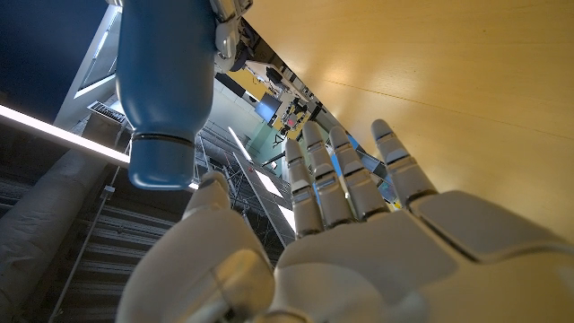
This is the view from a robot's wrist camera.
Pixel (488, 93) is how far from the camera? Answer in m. Approx. 0.372 meters
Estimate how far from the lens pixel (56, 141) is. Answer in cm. Approx. 215.3 centimeters
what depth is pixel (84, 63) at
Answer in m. Approx. 3.510 meters
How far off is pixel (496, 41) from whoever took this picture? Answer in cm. Approx. 28.8 centimeters
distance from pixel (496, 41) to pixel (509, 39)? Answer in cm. Approx. 1.5 centimeters
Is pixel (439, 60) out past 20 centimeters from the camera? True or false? True
